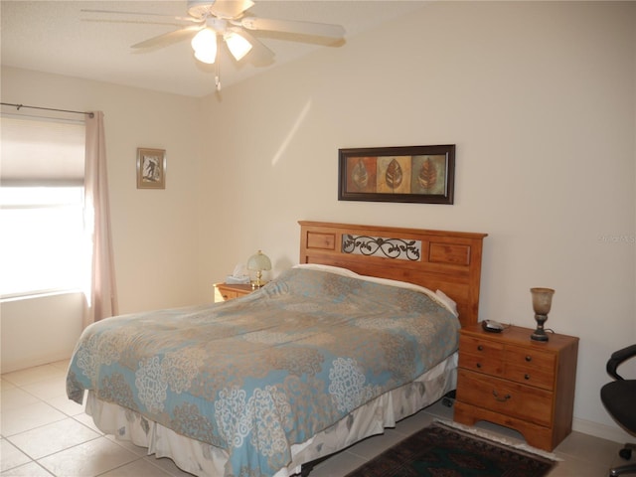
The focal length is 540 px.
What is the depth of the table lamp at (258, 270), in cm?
491.4
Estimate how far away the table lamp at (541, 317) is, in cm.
329.9
